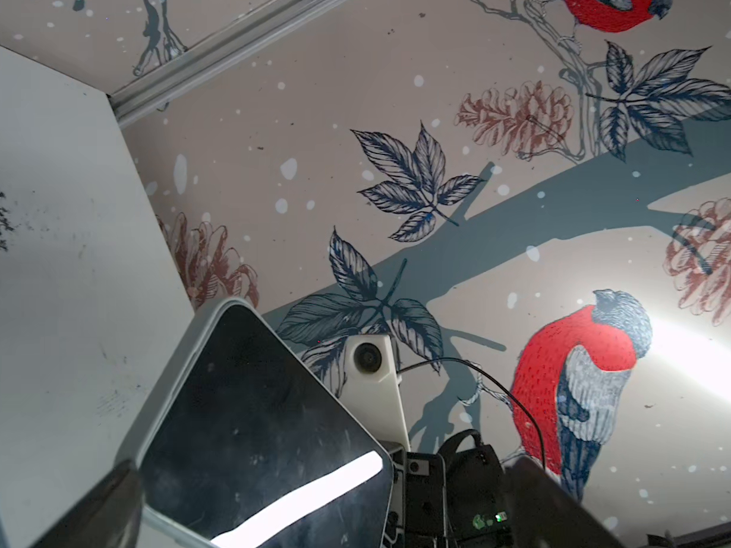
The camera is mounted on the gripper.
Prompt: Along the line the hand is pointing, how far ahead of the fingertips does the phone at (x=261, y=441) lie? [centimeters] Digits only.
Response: 3.9

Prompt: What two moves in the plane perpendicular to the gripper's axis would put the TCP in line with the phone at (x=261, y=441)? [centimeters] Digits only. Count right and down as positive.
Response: (-2.3, 3.8)

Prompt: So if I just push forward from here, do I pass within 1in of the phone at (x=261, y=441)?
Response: no

